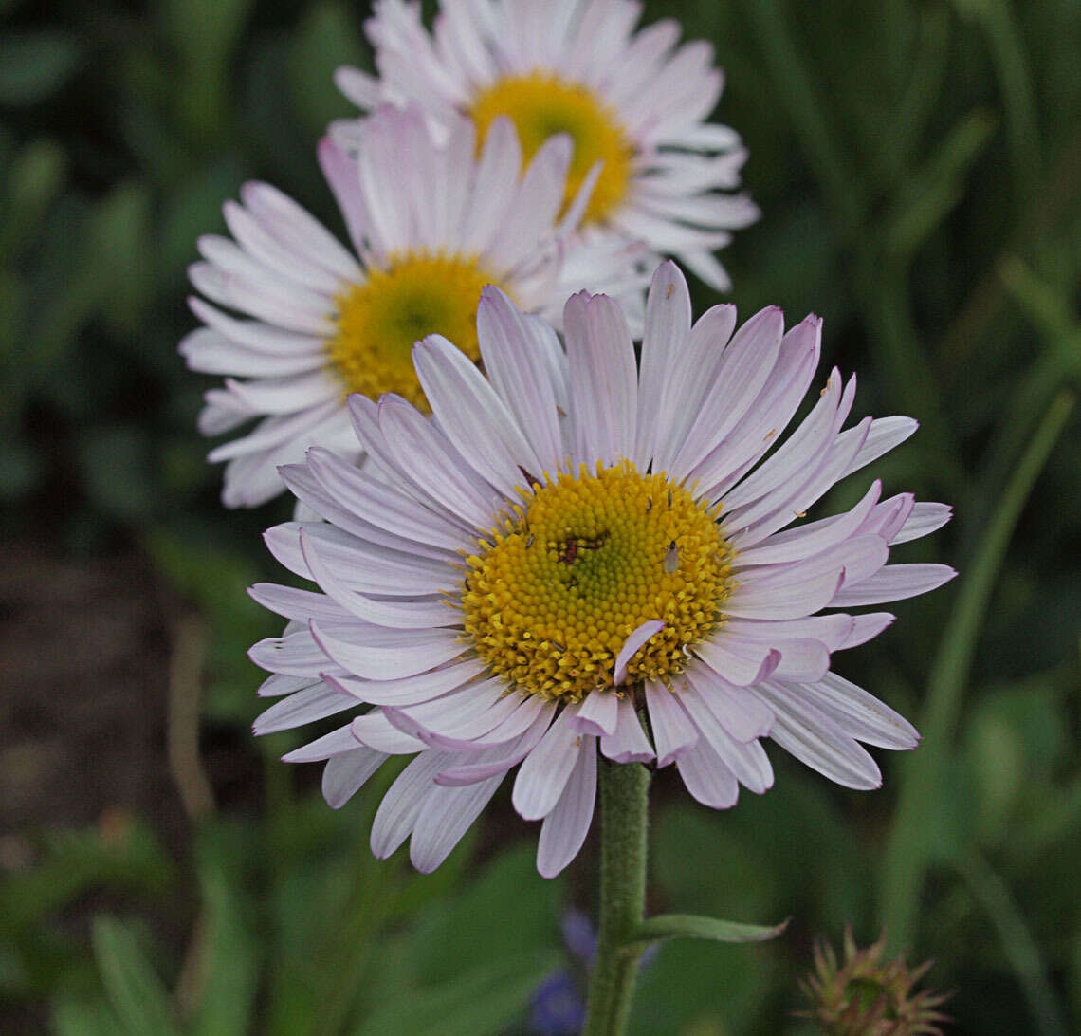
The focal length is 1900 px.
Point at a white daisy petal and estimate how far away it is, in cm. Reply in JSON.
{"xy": [520, 374], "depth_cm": 11.8}
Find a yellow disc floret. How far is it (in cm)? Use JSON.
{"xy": [595, 582], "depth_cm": 11.7}
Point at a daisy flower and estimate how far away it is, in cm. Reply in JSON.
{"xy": [592, 571], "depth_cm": 11.7}
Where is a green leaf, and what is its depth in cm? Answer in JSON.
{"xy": [702, 929], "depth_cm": 10.8}
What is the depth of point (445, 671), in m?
0.115
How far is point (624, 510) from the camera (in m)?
0.120
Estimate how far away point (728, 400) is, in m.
0.116
